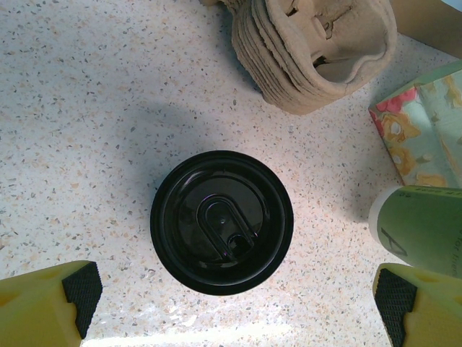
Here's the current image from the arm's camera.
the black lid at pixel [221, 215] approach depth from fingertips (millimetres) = 93
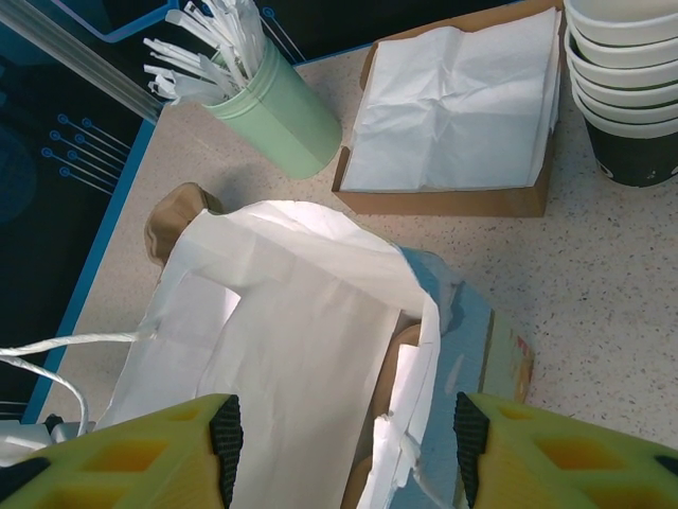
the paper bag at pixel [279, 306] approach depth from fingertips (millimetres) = 147
